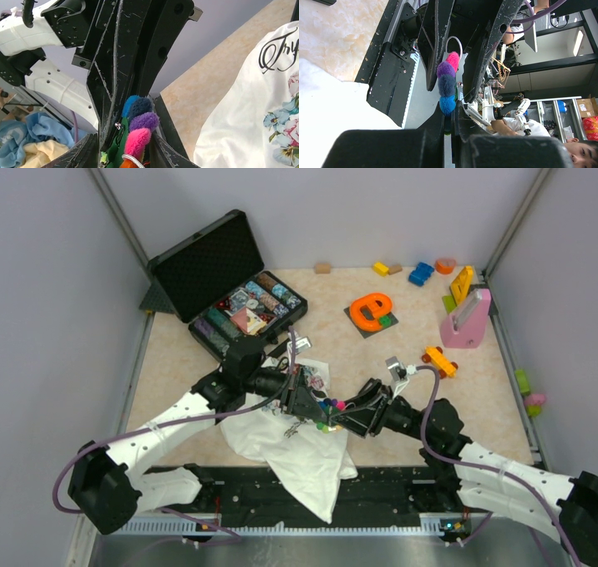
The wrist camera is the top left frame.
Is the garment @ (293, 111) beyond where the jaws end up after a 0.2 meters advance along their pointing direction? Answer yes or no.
No.
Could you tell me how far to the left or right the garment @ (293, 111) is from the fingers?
25.2 centimeters right.
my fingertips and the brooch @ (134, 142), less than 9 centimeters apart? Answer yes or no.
Yes.
